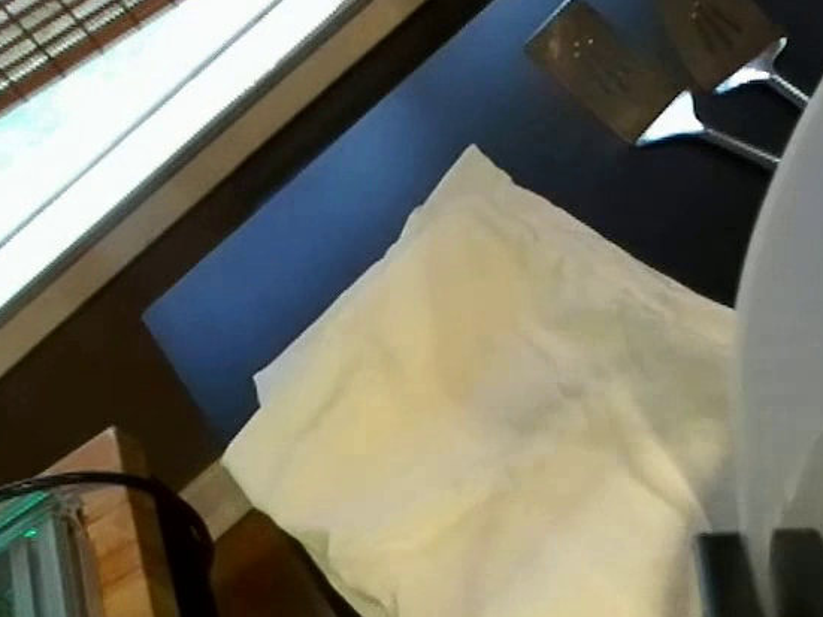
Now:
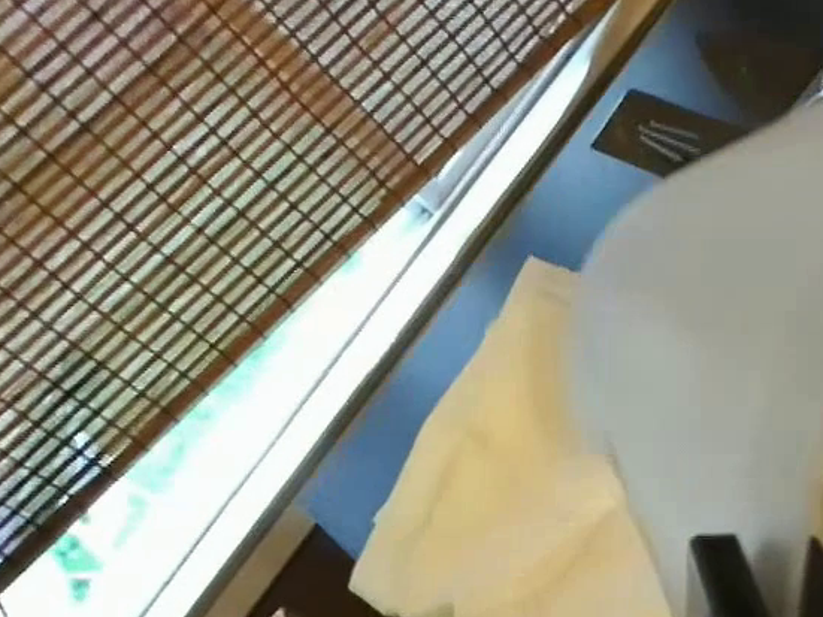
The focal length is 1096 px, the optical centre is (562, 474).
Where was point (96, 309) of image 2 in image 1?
out of view
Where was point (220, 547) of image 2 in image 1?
[17, 268]
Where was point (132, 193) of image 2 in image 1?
out of view
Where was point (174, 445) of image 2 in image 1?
out of view
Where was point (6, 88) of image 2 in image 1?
out of view
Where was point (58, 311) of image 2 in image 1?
out of view
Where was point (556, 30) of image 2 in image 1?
out of view
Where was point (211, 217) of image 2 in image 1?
out of view
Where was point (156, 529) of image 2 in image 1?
out of view
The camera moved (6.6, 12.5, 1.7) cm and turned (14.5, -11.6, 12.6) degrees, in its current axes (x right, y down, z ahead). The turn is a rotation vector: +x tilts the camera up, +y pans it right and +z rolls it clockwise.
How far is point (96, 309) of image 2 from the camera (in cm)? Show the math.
Same point in image 1: out of view, so can't triangulate
Depth by eye ≈ 127.8 cm
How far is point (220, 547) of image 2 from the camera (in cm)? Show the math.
Same point in image 1: (17, 268)
Lens distortion: small
Corrected for the turn = (17, 268) rotated by (-14.5, 11.6, -12.6) degrees = (273, 642)
Disparity in y = 642 − 547 = 95 px
Pixels from centre = 642 − 474 = 168 px
Depth = (focal length × move down − pixels from centre × move ahead) / disparity = (1096 × 12.5 − 168 × 1.7) / 95 = (13700 − 285.6) / 95 = 13414.4 / 95 = 141.2 cm
